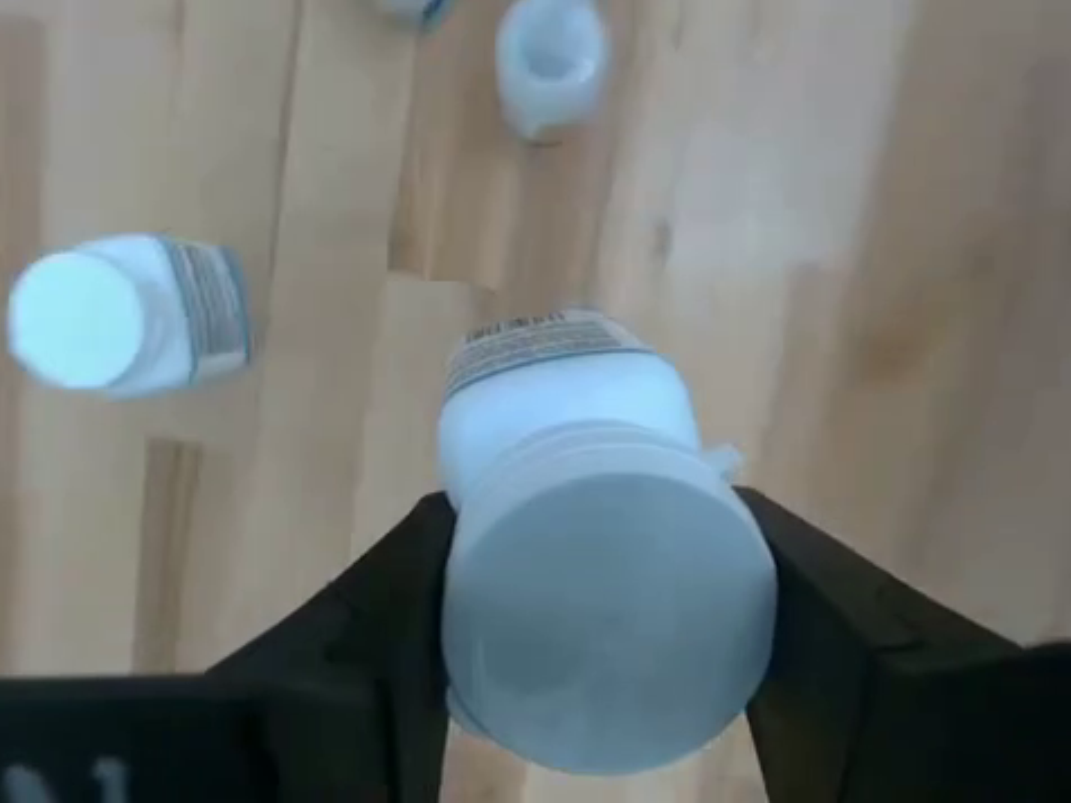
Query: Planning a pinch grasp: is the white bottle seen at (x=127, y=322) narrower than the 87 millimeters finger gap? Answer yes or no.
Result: yes
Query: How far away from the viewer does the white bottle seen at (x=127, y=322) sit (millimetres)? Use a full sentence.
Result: The white bottle seen at (x=127, y=322) sits 204 millimeters from the camera.
